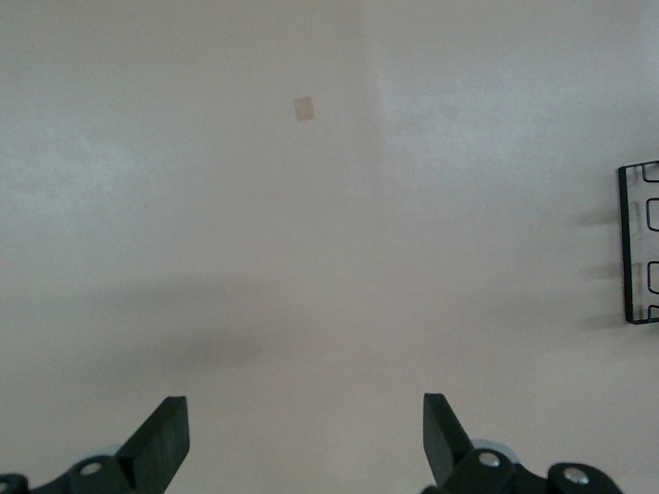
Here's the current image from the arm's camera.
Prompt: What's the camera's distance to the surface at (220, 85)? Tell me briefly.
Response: It's 52.4 centimetres away.

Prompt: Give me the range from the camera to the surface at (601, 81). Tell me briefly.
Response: Roughly 53.2 centimetres.

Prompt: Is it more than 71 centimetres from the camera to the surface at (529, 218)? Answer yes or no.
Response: no

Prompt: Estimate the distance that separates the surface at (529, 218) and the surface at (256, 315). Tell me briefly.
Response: Close to 40.6 centimetres.

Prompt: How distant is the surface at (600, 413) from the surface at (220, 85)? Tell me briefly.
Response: Best guess: 72.1 centimetres.

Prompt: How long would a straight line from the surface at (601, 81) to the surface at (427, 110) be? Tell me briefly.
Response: Best guess: 23.8 centimetres.

